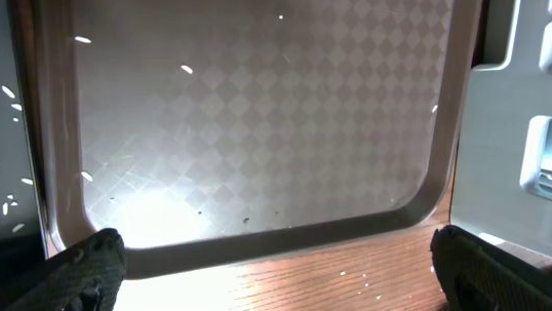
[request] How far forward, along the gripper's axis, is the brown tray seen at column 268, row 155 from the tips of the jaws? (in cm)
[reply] 12.8 centimetres from the fingertips.
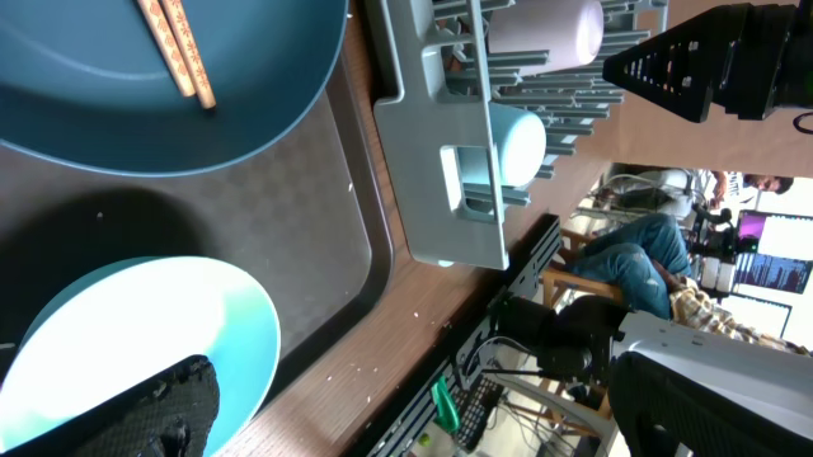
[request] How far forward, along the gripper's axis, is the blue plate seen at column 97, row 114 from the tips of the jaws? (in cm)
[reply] 11.9 centimetres from the fingertips.
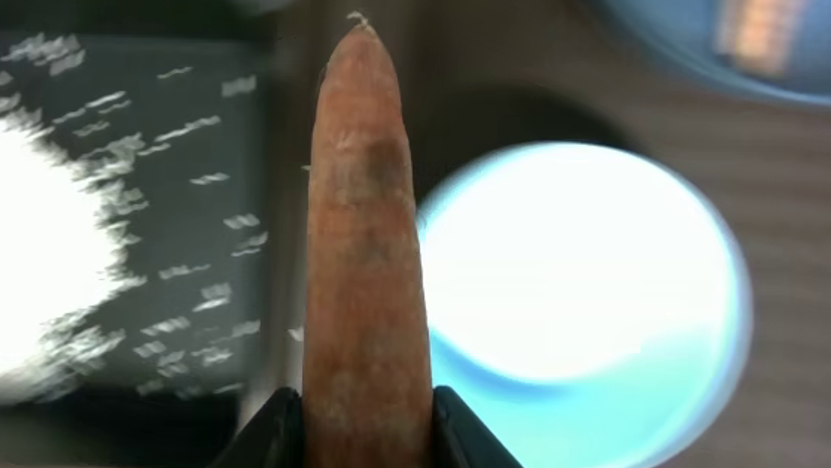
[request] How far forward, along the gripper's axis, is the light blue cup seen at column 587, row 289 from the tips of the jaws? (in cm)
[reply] 11.0 centimetres from the fingertips.
